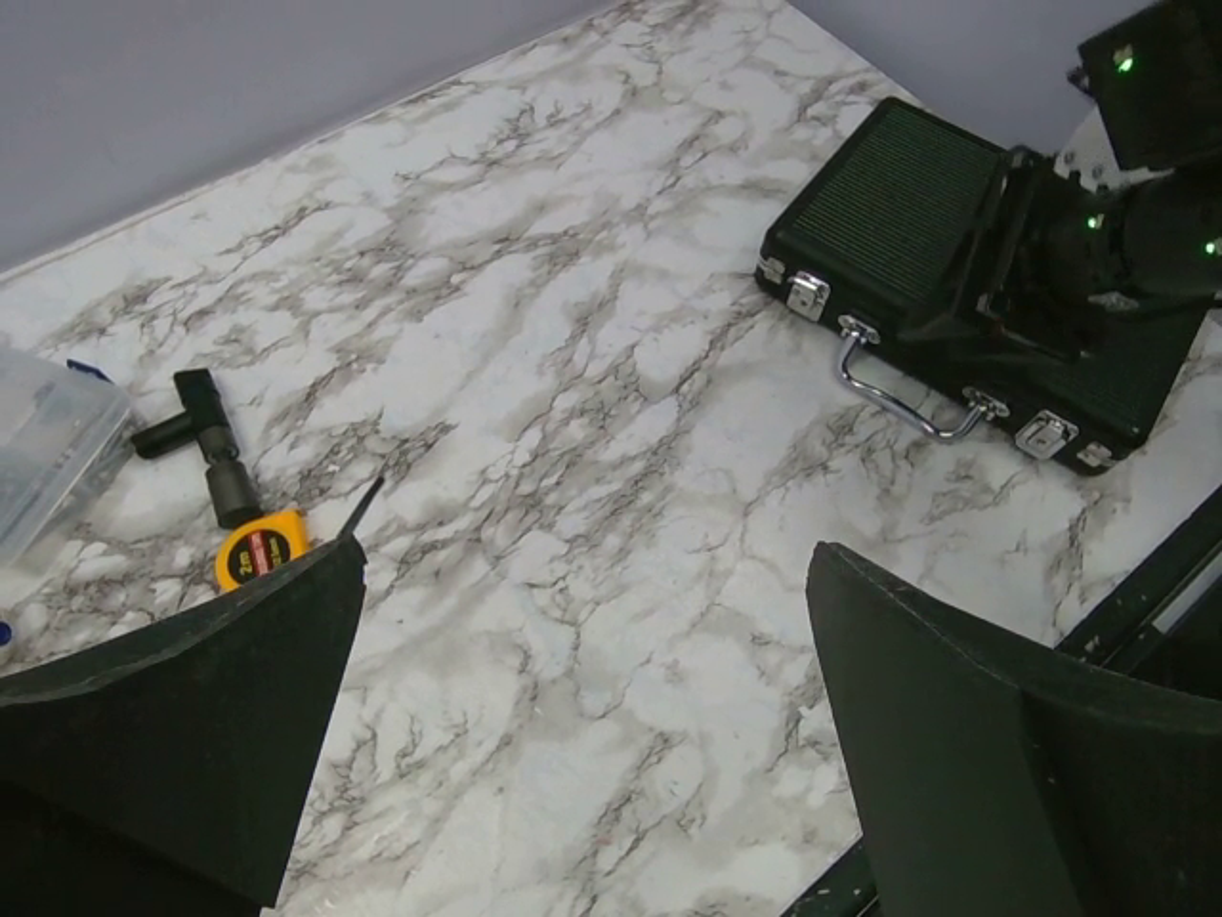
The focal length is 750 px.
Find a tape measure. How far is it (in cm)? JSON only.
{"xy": [273, 539], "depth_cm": 48.4}
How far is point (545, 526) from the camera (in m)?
0.515
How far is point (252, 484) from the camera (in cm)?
52.2
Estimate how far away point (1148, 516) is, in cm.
53.2
